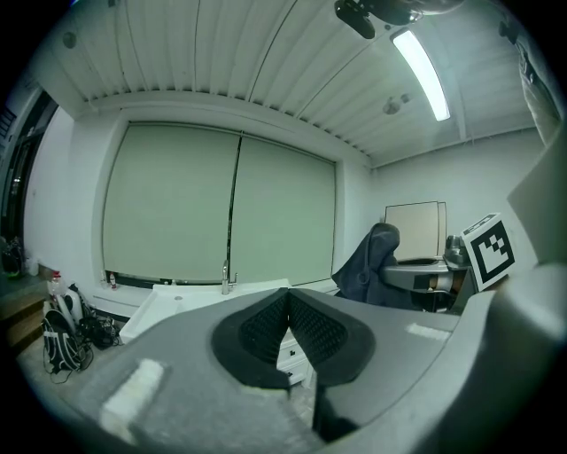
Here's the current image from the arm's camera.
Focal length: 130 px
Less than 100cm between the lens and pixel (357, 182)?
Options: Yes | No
No
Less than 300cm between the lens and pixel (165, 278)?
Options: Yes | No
Yes
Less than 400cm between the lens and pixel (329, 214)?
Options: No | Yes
Yes
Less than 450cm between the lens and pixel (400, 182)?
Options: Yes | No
Yes
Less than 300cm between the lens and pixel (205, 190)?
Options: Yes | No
Yes
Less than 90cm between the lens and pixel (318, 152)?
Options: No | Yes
No
